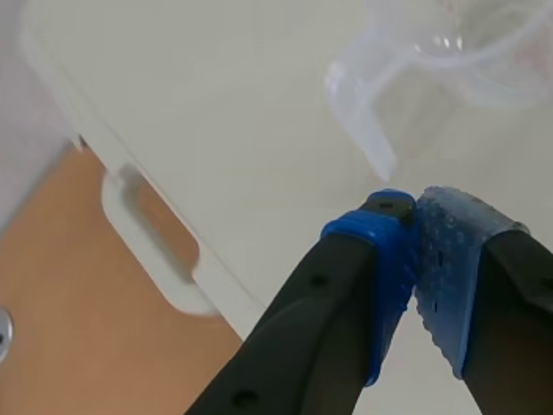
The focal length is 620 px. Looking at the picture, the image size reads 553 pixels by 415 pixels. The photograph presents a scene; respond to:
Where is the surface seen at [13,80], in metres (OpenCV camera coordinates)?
(-0.297, -0.145, 0.745)

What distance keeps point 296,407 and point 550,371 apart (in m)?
0.036

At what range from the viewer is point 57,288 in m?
0.776

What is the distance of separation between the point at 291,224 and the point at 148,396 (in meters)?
0.392

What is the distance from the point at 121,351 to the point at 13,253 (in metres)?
0.230

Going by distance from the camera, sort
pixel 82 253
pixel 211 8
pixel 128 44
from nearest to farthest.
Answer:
pixel 211 8
pixel 128 44
pixel 82 253

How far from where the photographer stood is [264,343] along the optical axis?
0.080 m

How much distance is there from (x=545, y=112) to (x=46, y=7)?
422 millimetres

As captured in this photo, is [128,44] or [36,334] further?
[36,334]

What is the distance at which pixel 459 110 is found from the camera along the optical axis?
0.322m

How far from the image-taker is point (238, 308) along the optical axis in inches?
14.07

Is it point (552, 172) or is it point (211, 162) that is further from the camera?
point (211, 162)

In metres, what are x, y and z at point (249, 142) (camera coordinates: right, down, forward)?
(-0.016, -0.041, 0.390)

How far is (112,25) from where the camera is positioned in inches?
19.15

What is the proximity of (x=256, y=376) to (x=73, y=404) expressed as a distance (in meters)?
0.709

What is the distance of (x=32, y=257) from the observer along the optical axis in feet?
2.662

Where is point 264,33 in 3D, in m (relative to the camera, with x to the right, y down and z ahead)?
(-0.007, -0.114, 0.406)

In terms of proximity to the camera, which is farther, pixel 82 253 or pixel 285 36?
pixel 82 253

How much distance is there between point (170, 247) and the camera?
0.410m

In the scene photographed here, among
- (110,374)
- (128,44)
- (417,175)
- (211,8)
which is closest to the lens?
(417,175)

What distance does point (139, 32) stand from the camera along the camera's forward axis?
46.9cm

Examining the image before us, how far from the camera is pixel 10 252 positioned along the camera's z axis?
0.835 metres

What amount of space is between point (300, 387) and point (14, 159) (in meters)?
0.807
